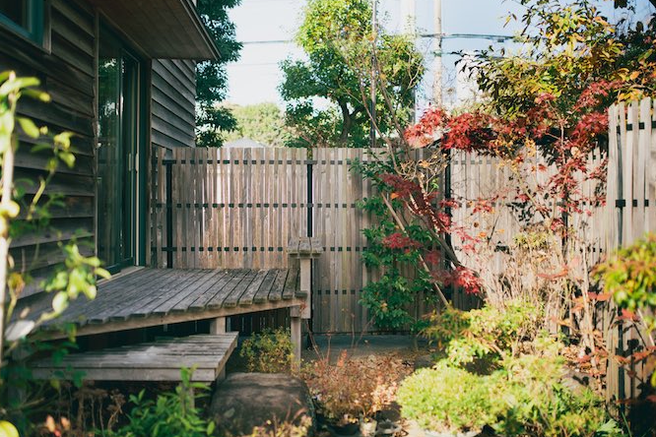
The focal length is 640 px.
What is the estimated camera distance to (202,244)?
25.5 feet

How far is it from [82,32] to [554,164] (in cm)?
424

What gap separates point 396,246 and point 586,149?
221cm

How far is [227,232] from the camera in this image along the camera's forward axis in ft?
25.5

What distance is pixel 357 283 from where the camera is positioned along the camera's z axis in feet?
25.5

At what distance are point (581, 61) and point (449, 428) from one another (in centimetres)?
381

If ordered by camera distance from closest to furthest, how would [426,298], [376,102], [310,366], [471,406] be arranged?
[471,406] < [310,366] < [426,298] < [376,102]

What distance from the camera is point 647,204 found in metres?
3.94

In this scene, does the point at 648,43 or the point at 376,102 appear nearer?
the point at 648,43

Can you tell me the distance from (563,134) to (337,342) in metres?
3.58

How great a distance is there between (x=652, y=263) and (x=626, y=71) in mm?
3432

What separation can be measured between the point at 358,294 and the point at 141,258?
8.53ft

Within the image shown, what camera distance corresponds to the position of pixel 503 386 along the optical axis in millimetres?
3957

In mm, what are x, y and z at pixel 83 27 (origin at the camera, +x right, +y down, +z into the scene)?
(-2096, -1641, 5515)

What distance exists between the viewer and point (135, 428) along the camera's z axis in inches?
129

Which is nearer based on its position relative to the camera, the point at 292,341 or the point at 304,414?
the point at 304,414

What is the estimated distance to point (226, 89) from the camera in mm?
17868

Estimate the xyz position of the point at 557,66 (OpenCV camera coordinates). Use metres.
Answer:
(2.15, -1.43, 5.97)

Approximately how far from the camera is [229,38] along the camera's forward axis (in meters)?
17.6

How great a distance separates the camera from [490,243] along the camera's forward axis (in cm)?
593

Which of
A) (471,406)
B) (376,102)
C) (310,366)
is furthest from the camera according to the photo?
(376,102)

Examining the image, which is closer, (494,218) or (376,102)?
(494,218)

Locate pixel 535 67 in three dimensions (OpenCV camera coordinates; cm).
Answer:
(199, -145, 610)
